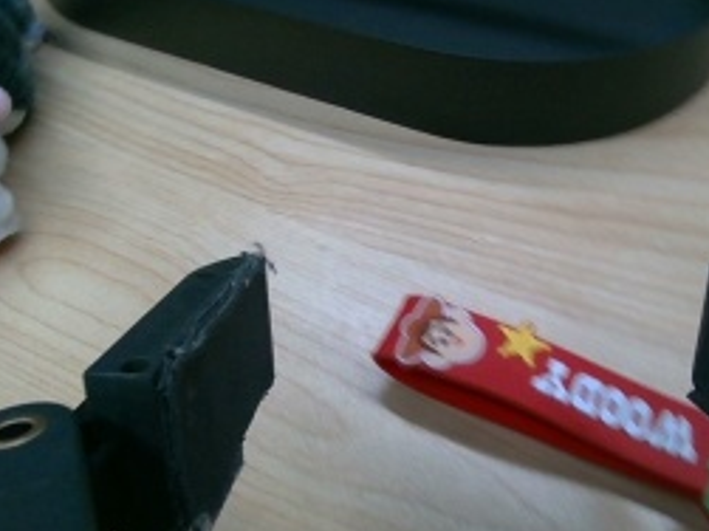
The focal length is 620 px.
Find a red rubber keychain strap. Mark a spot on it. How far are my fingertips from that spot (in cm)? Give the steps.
Where the fingertips would meet: at (482, 306), depth ≈ 11.2 cm
Red rubber keychain strap: at (478, 362), depth ≈ 12.5 cm
Ahead = object depth - fingertip depth = 12.5 - 11.2 = 1.3 cm
Right of the fingertips ≈ 0.0 cm
Down from the fingertips ≈ 1.2 cm
Distance = √(ahead² + right² + down²) = √(1.3² + 0.0² + 1.2²) = 1.8 cm
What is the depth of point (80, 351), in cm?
14.7
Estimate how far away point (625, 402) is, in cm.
12.1
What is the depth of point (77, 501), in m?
0.053
